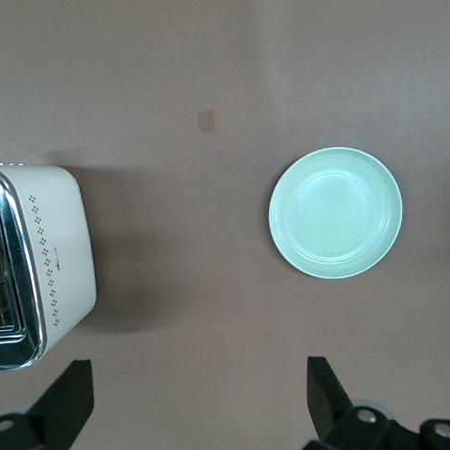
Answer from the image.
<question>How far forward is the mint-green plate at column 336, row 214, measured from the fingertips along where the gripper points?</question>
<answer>40.1 cm along the approach axis.</answer>
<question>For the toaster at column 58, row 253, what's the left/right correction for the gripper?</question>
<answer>Should be 20.8 cm left.</answer>
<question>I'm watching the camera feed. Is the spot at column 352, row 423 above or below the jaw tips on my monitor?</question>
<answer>In the 2D image, the spot at column 352, row 423 is below the jaw tips.</answer>
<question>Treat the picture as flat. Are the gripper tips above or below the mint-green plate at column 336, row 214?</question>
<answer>The gripper tips appear below the mint-green plate at column 336, row 214 in the picture.</answer>
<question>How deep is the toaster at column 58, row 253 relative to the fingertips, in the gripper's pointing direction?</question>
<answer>Approximately 30.9 cm.</answer>
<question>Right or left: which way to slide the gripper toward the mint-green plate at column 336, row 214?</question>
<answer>Right, as far as I can tell.</answer>
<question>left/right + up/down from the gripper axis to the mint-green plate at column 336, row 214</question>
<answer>Shift 18.0 cm right and 5.0 cm up.</answer>
